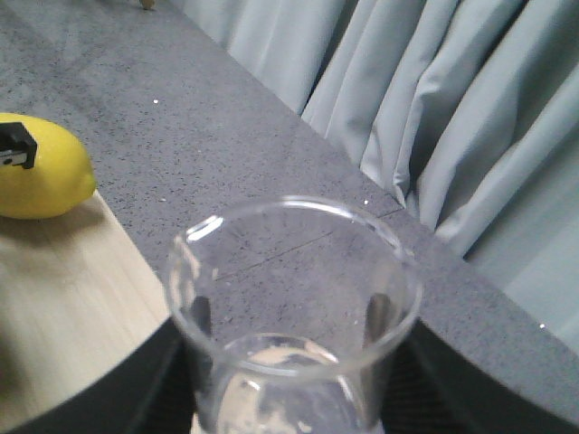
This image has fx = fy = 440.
Q: What's the distance to the spot at pixel column 513, row 261 from the camera position? No need to be exact.
A: 48 cm
Q: What's the distance to the spot at pixel column 442, row 50 from the camera position? No need to be exact.
A: 44 cm
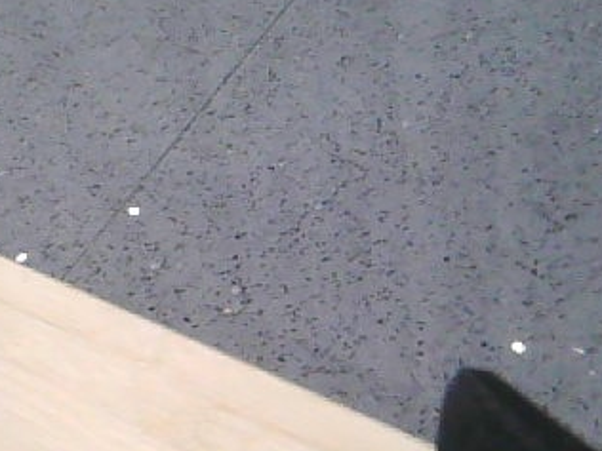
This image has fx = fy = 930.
Q: What's the distance to the spot at pixel column 397, row 231 from the camera position? No need to be exact.
A: 36 cm
Q: What's the distance to the spot at pixel column 267, row 136 from the camera position? No need to be exact.
A: 41 cm
